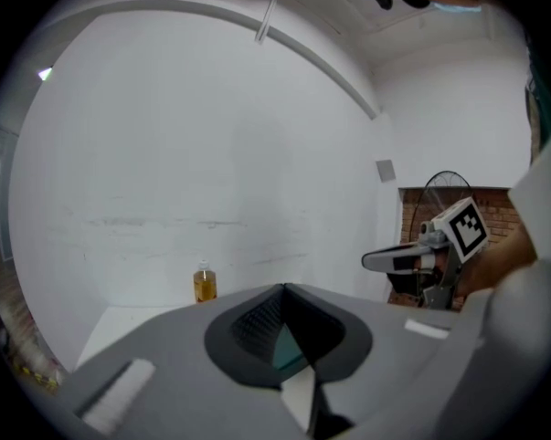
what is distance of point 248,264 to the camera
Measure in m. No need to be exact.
0.49 m.
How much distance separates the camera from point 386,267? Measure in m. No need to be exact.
0.16 m.
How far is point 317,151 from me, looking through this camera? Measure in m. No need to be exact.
0.63 m.
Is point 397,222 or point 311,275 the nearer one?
Point 311,275.
